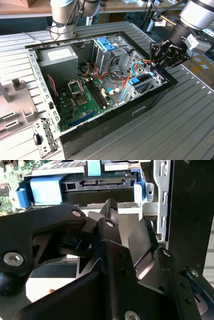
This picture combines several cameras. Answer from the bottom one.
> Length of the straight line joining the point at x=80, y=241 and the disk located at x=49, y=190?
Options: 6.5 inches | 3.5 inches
3.5 inches
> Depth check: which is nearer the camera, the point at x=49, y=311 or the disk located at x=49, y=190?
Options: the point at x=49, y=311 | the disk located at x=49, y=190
the point at x=49, y=311
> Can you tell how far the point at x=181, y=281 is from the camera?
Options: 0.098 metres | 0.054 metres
0.098 metres
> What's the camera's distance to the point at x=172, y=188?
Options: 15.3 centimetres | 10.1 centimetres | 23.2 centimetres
15.3 centimetres
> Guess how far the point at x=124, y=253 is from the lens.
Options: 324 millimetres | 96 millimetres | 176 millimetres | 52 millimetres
96 millimetres
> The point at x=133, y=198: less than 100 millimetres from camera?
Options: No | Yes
No
